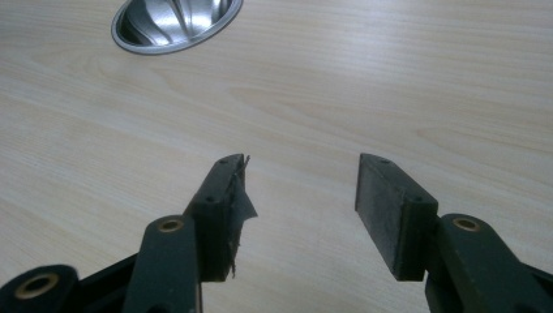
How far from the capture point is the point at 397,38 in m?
0.24

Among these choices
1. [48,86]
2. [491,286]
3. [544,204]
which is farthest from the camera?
[48,86]

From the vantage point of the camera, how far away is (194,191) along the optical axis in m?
0.20

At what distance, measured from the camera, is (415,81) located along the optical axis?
0.713 ft

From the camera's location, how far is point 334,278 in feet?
0.52

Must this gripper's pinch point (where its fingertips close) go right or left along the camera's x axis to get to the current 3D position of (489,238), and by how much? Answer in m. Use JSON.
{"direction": "right", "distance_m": 0.038}

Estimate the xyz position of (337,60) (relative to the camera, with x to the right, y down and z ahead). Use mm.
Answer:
(52, -81, 240)

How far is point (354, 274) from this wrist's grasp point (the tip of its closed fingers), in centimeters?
8.4

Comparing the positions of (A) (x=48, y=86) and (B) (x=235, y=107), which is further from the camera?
(A) (x=48, y=86)

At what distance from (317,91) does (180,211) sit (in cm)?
13.7

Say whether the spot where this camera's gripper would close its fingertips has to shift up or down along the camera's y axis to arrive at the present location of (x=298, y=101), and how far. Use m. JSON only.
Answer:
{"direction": "up", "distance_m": 0.050}

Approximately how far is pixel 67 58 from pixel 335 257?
1.097ft

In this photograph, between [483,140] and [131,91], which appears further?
[131,91]

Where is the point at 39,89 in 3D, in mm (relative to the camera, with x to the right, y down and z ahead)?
(-236, -67, 281)

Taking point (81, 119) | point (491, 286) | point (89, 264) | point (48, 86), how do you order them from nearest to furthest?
point (491, 286) < point (89, 264) < point (81, 119) < point (48, 86)

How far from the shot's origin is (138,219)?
7.67 inches

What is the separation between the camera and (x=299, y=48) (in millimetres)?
254

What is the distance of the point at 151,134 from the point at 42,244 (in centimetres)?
10.6

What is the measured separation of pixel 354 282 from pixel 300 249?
0.113 feet

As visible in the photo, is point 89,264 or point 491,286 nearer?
point 491,286

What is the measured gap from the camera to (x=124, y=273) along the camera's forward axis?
0.06 m

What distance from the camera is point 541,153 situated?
17.6 cm

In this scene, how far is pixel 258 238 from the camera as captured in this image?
0.580 ft

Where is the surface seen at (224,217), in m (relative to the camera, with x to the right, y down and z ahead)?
(-0.013, 0.016, 0.073)

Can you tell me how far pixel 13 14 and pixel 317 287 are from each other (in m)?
0.49

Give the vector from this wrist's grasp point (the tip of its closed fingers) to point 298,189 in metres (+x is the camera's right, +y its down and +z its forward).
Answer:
(0.006, 0.016, 0.076)

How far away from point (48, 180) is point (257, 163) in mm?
169
